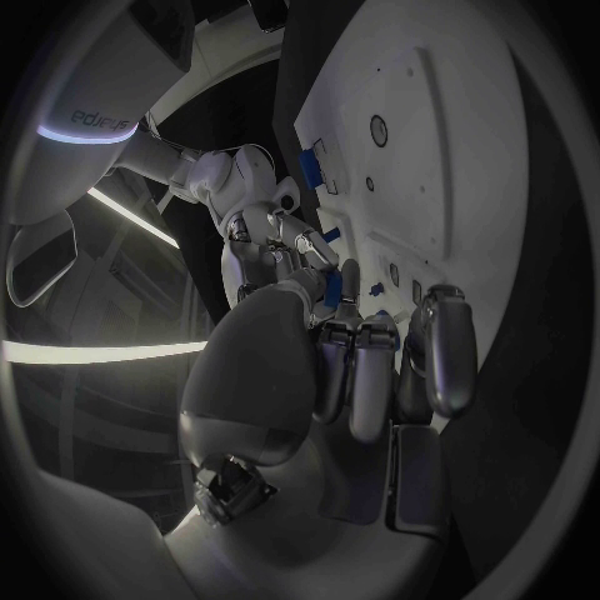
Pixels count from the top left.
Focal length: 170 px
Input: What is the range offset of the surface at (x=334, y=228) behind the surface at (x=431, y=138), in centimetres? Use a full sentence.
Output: The surface at (x=334, y=228) is more remote from the camera than the surface at (x=431, y=138) by 25.0 cm.
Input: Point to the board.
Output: (x=425, y=139)
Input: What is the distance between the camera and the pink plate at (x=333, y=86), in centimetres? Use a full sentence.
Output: I can't find the pink plate in this picture.
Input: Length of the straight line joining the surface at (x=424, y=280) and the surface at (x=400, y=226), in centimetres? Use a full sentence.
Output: A straight line from the surface at (x=424, y=280) to the surface at (x=400, y=226) would be 4.4 cm long.
